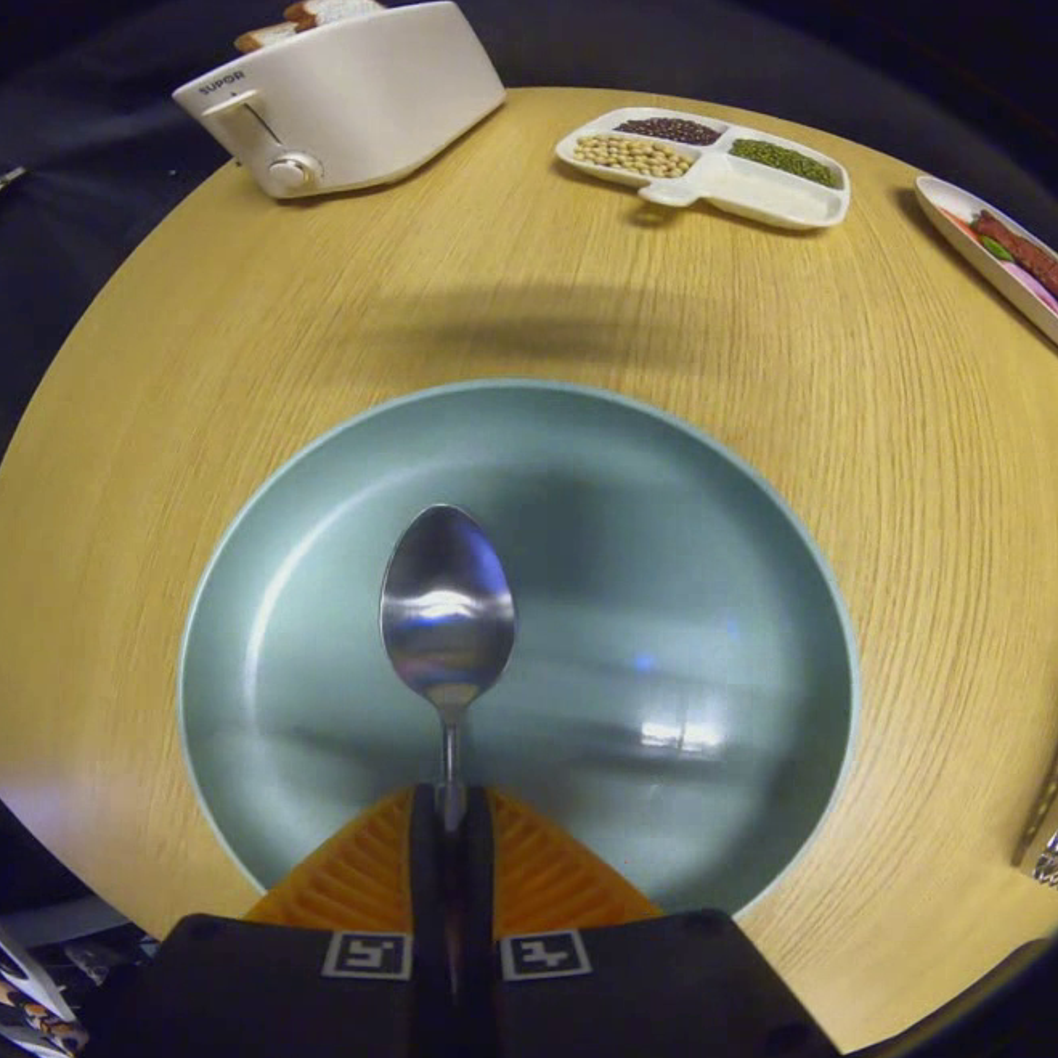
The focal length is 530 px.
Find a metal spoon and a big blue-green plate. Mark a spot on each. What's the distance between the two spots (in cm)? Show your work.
Metal spoon: at (448, 606), depth: about 14.3 cm
Big blue-green plate: at (662, 718), depth: about 13.9 cm
Offset across the image: about 7.2 cm
Depth offset = 14.3 - 13.9 = 0.4 cm
Total distance = sqrt(offset across the image^2 + depth offset^2) = sqrt(7.2^2 + 0.4^2) = 7.2 cm
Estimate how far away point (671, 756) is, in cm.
13.6
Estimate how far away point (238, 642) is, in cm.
16.6
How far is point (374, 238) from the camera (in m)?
0.22
